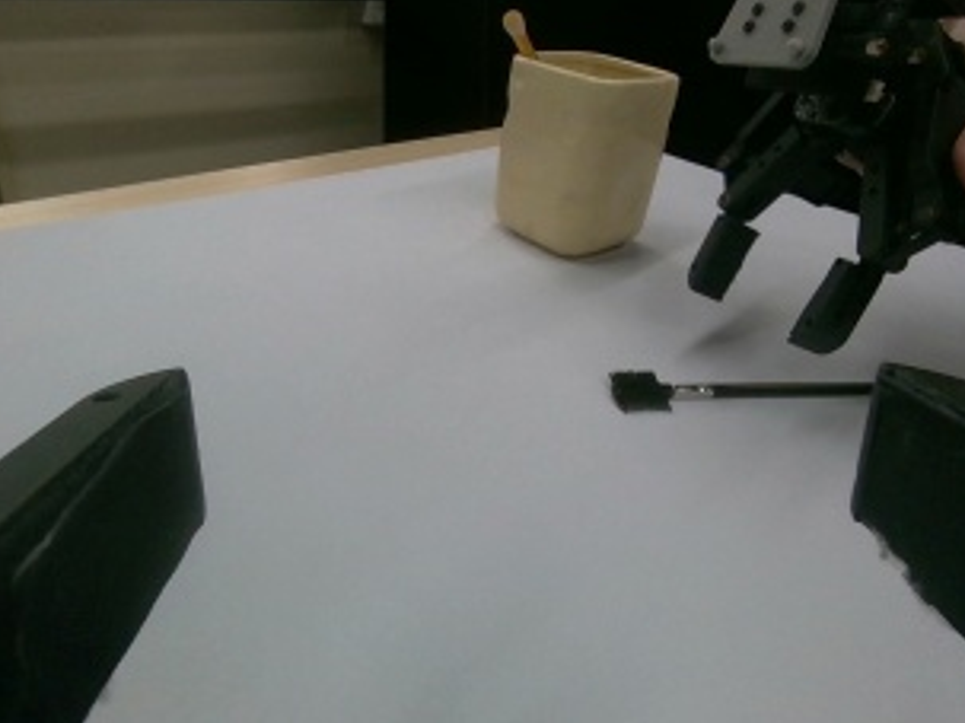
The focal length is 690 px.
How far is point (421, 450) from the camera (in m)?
0.268
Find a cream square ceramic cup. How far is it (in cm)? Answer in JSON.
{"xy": [590, 100], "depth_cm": 38.3}
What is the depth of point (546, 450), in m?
0.276
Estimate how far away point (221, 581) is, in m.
0.208
